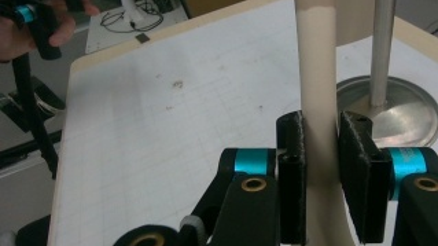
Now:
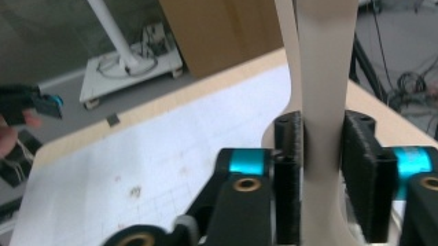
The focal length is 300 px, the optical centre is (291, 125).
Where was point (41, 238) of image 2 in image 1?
[95, 118]
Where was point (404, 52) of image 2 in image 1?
[411, 15]
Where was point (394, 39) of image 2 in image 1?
[402, 2]
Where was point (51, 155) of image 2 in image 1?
[87, 63]
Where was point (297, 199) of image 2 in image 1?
on the gripper
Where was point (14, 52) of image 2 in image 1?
hidden
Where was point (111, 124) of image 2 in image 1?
[142, 41]
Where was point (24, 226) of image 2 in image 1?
[76, 111]
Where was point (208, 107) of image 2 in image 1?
[237, 23]
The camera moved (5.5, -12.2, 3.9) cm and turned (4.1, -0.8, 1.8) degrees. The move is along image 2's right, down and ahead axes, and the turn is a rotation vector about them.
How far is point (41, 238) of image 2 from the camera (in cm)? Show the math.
Match in image 1: (95, 118)
Lens distortion: small
With the camera's turn undone = (95, 118) rotated by (-4.1, 0.8, -1.8) degrees = (101, 145)
Disparity in y = 145 − 238 = -93 px
Pixels from centre = 145 − 125 = 20 px
Depth = (focal length × move down − pixels from centre × move ahead) / disparity = (300 × (-12.2) − 20 × 3.9) / (-93) = (-3660 − 78) / (-93) = -3738 / (-93) = 40.2 cm
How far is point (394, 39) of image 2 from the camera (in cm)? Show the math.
Match in image 1: (402, 2)
Lens distortion: small
With the camera's turn undone = (402, 2) rotated by (-4.1, 0.8, -1.8) degrees = (400, 22)
Disparity in y = 22 − 39 = -17 px
Pixels from centre = 22 − 125 = -103 px
Depth = (focal length × move down − pixels from centre × move ahead) / disparity = (300 × (-12.2) − (-103) × 3.9) / (-17) = (-3660 − (-401.7)) / (-17) = -3258.3 / (-17) = 191.7 cm
